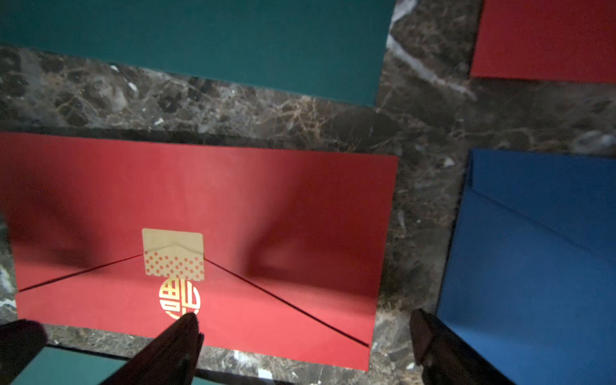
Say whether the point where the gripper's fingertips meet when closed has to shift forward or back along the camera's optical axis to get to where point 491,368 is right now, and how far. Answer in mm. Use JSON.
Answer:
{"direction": "back", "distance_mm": 33}

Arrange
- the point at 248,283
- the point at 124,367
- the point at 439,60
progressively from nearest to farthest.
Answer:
the point at 124,367, the point at 439,60, the point at 248,283

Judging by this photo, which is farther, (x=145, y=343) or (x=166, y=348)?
(x=145, y=343)

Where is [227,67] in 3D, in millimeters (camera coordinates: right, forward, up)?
(-36, 101, 57)

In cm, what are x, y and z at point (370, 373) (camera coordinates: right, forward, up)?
(3.7, 12.1, -9.2)

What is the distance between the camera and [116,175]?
11.5 cm

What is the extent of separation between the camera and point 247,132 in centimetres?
10.6

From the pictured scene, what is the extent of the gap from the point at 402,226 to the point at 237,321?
10.2 cm

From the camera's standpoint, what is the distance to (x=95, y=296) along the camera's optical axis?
0.13 m

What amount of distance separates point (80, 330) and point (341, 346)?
0.17 metres

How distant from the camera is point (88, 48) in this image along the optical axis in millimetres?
107

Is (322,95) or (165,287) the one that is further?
(165,287)

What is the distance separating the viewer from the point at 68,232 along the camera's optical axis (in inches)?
4.90

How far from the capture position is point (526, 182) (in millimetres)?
94

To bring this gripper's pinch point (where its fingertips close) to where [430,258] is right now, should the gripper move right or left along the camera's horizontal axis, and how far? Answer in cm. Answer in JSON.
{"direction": "right", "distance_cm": 6.1}

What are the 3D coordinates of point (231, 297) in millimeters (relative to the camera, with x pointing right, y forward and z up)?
(-41, 120, -52)

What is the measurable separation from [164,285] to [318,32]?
0.481 feet

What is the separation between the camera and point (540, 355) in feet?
0.35

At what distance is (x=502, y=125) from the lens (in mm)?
93

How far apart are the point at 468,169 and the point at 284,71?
9.3cm

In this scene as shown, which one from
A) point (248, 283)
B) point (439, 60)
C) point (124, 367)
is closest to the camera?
point (124, 367)

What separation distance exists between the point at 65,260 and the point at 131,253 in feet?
0.15

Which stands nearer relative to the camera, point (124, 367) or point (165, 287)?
point (124, 367)

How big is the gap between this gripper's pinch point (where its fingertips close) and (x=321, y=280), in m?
0.02

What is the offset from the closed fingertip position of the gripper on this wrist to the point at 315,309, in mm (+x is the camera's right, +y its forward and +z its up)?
(5, 20, -5)

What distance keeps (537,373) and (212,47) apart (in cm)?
21.8

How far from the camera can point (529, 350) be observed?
0.11m
